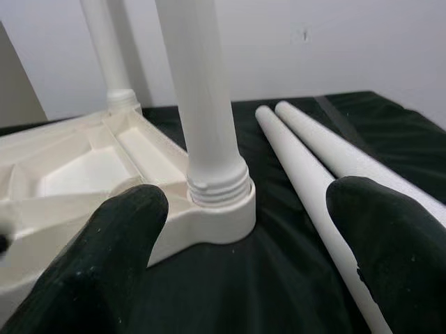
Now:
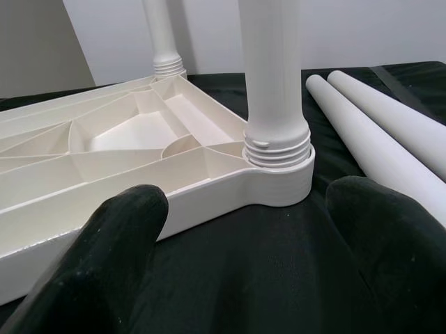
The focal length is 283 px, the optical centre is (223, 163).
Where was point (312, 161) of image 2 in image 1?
[252, 197]
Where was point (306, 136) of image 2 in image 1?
[244, 175]
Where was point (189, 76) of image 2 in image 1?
[144, 109]
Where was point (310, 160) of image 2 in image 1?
[250, 197]
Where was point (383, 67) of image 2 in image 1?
[325, 97]
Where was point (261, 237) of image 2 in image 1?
[206, 278]
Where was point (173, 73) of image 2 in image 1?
[127, 107]
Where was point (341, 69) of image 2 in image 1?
[288, 100]
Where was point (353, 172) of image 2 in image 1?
[295, 203]
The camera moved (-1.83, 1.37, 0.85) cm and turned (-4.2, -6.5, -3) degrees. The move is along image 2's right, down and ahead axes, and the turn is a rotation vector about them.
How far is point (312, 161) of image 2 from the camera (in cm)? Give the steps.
Match in image 1: (252, 197)
Lens distortion: small
Without the rotation = (252, 197) rotated by (4.2, 6.5, 3) degrees = (283, 179)
Shift in x = 283 - 312 = -29 px
Pixels from centre = 283 - 223 = 60 px
Depth = (focal length * move right - pixels from centre * move ahead) / shift = (283 * (-1.83) - 60 * 0.85) / (-29) = (-517.89 - 51) / (-29) = -568.89 / (-29) = 19.6 cm
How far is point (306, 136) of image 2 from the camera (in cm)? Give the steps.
Match in image 1: (244, 175)
Lens distortion: small
Without the rotation = (244, 175) rotated by (4.2, 6.5, 3) degrees = (277, 156)
Shift in x = 277 - 306 = -29 px
Pixels from centre = 277 - 223 = 54 px
Depth = (focal length * move right - pixels from centre * move ahead) / shift = (283 * (-1.83) - 54 * 0.85) / (-29) = (-517.89 - 45.9) / (-29) = -563.79 / (-29) = 19.4 cm
